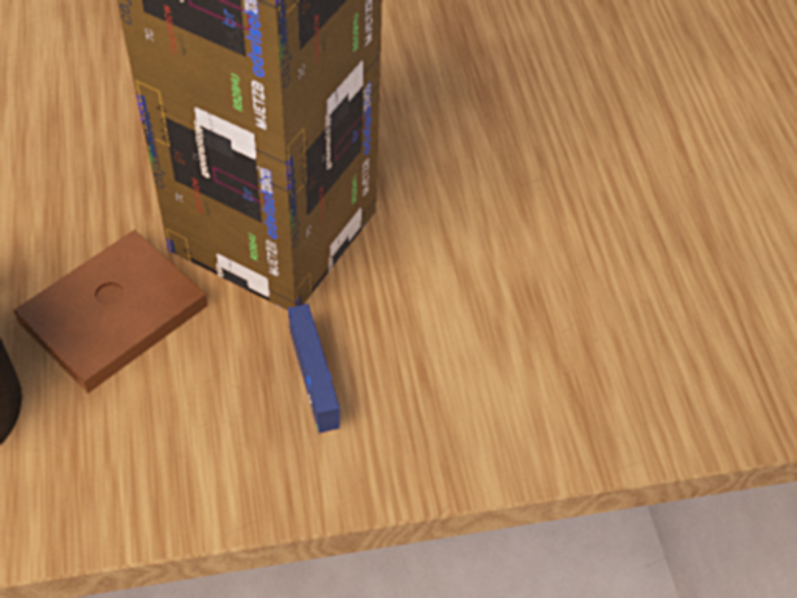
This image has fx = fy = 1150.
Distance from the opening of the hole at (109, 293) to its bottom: 3 mm
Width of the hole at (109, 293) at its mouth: 16 mm
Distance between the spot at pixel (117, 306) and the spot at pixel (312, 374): 124 mm
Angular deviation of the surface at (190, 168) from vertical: 0 deg
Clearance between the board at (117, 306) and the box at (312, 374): 51 mm
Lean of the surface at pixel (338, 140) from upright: 0 deg
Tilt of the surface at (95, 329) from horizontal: 0 deg
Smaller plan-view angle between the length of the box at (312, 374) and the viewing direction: 19 deg
